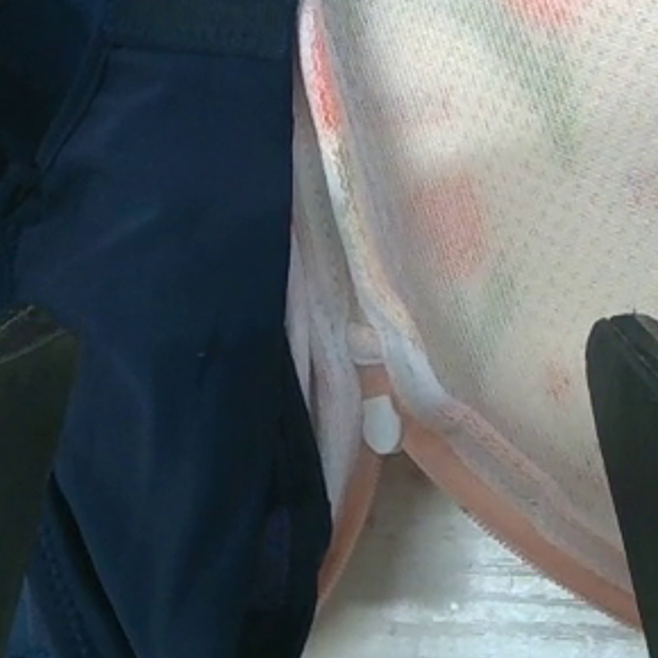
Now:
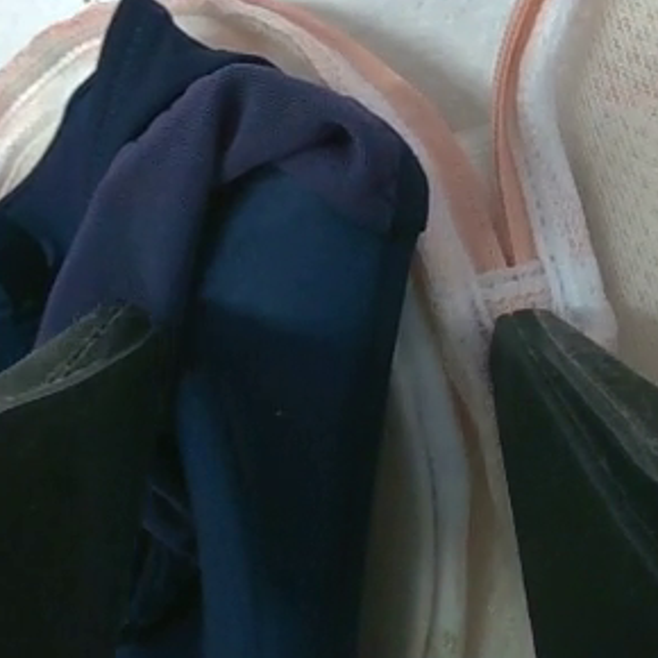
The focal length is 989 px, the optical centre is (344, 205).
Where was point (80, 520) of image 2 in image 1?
on the gripper
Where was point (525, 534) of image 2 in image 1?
on the gripper
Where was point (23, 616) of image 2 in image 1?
on the gripper
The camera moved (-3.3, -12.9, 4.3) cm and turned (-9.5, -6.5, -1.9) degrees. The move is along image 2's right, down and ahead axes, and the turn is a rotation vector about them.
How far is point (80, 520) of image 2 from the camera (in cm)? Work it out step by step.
In image 1: it moves with the camera, so can't triangulate
Estimated depth ≈ 10.7 cm
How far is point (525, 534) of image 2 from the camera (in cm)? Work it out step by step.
In image 1: it moves with the camera, so can't triangulate
Estimated depth ≈ 13.1 cm
